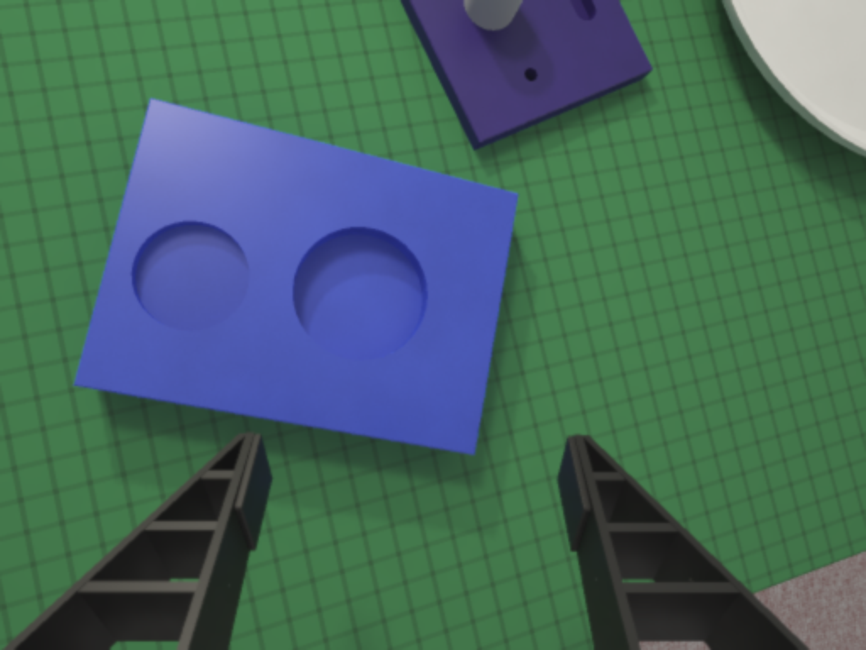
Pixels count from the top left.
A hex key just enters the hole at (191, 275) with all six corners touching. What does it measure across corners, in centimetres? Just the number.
3.7
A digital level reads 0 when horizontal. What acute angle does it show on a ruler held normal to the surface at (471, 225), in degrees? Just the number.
90
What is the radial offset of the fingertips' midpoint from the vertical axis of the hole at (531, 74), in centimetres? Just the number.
15.9
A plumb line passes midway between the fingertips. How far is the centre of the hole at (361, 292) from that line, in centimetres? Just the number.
4.9
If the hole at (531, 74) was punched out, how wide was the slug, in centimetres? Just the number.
0.6
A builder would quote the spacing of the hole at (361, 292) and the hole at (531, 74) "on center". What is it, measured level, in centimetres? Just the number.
11.9
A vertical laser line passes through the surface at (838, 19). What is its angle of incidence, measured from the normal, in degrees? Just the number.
0
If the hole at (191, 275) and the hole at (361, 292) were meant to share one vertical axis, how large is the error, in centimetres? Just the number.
5.7
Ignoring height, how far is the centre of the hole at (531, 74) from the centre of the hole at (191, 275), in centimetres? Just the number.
15.7
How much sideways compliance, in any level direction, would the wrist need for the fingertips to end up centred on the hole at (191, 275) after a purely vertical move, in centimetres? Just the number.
8.2
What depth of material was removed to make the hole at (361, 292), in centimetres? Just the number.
1.1
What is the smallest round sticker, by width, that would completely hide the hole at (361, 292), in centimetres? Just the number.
4.8
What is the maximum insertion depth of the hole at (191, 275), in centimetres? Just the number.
0.5
